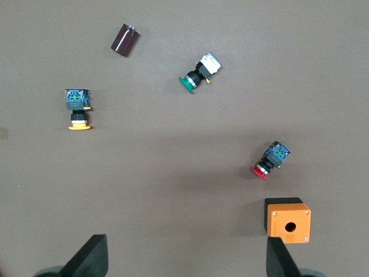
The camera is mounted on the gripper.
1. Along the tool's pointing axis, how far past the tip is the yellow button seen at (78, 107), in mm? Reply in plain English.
The approach depth from the fingertips to the yellow button seen at (78, 107) is about 362 mm.
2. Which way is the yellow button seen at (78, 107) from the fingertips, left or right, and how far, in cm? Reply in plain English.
Measured left/right from the fingertips, the yellow button seen at (78, 107) sits 23.0 cm to the left.
